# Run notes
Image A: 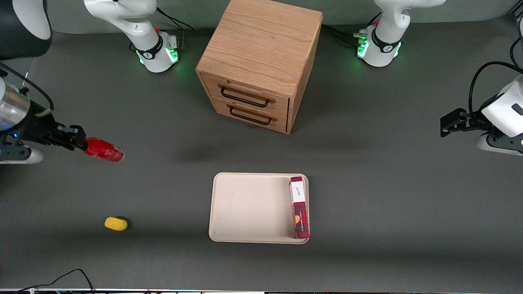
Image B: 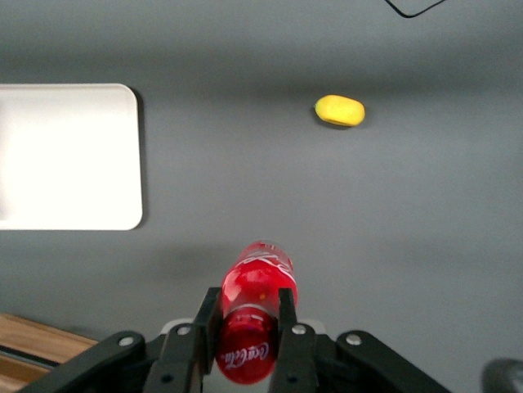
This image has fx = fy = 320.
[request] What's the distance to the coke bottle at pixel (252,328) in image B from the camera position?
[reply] Approximately 12.7 cm.
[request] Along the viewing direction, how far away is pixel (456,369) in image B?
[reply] Approximately 62.8 cm.
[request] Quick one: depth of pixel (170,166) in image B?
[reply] Approximately 58.7 cm.
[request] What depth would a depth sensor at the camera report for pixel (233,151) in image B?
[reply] Approximately 58.2 cm.
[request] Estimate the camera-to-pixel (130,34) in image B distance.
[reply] Approximately 55.9 cm.
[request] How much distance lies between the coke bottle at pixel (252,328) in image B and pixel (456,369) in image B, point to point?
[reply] Approximately 70.1 cm.
